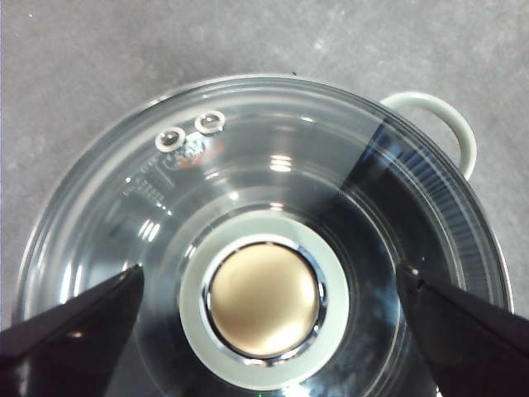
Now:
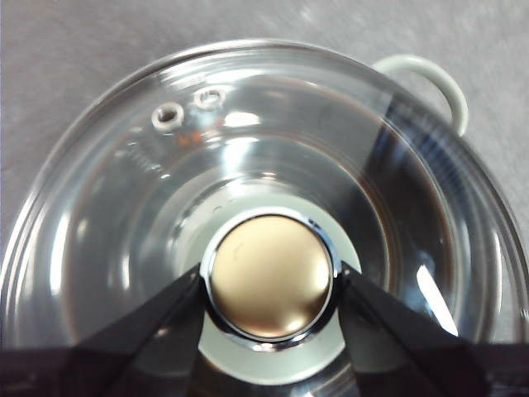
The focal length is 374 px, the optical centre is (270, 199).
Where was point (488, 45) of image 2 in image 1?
[508, 72]
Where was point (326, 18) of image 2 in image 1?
[339, 49]
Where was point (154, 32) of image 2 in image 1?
[172, 66]
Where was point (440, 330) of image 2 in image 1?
on the gripper
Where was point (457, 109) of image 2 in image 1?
[465, 145]
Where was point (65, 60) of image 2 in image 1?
[88, 93]
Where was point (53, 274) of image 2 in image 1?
hidden
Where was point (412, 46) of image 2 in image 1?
[428, 75]
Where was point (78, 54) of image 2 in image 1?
[100, 87]
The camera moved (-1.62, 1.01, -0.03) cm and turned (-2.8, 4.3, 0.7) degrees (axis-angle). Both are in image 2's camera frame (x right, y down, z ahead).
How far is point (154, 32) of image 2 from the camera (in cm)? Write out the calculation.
In image 1: (172, 66)
Lens distortion: small
Corrected for the turn = (172, 66) rotated by (2.8, -4.3, -0.7) degrees = (137, 43)
Shift in x = 137 - 154 = -17 px
Pixels from centre = 137 - 270 = -133 px
Depth = (focal length · move right - pixels from centre · move ahead) / shift = (374 · (-1.62) - (-133) · (-0.03)) / (-17) = (-605.88 - 3.99) / (-17) = -609.87 / (-17) = 35.9 cm
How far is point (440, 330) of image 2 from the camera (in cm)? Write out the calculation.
In image 1: it moves with the camera, so can't triangulate
Depth by eye ≈ 8.5 cm
